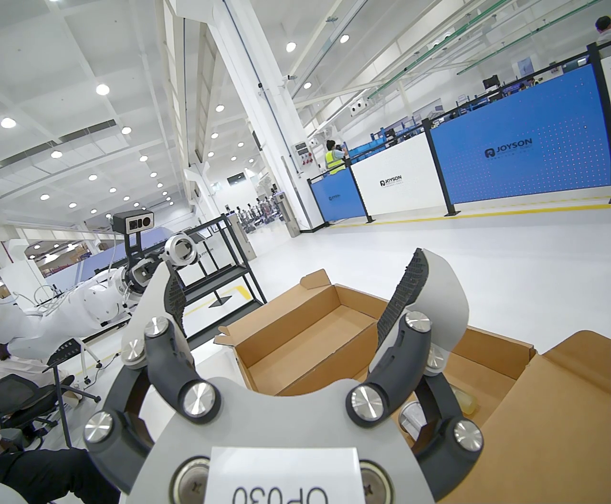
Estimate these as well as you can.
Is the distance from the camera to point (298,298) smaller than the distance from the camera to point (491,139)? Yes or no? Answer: Yes
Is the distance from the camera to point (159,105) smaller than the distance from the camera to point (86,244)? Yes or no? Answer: Yes
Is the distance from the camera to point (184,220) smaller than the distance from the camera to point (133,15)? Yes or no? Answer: No
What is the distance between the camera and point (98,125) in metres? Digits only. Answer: 4.28
